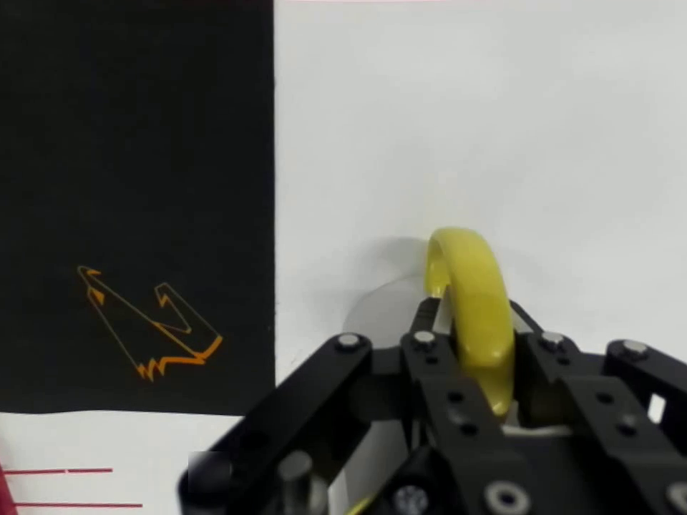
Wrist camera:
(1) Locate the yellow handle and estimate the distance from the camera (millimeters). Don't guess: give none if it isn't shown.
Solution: (x=481, y=307), 136 mm
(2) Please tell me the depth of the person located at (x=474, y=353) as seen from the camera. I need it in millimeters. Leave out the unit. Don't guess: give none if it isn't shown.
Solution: none
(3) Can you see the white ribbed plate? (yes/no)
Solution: no
